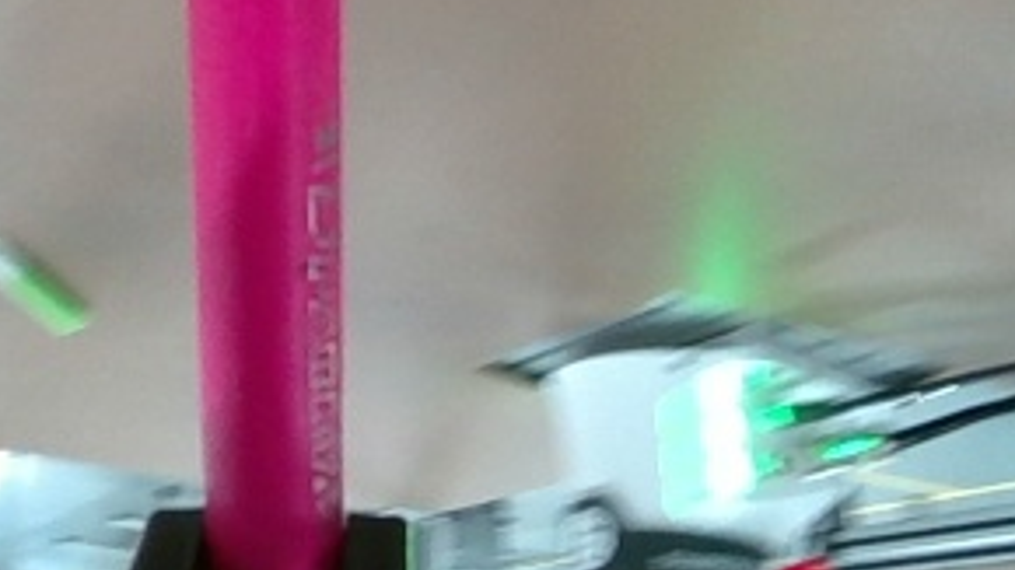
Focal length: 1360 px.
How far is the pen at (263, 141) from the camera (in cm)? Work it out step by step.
Physical size ≈ 1.5 cm
Edge pixels: (190, 141), (344, 141)
Size in pixels = 344 - 190 = 154 px
Distance = focal length · physical size / size in pixels = 1360 · 1.5 / 154 = 13.2 cm
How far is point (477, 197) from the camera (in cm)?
66.7
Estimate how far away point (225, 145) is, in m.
0.129
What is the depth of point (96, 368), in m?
1.008
